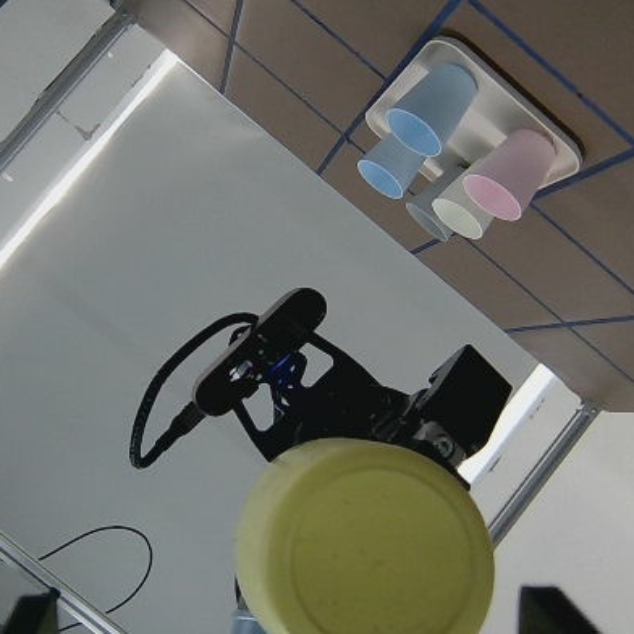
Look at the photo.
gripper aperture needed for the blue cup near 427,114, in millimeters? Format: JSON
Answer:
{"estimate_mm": 65}
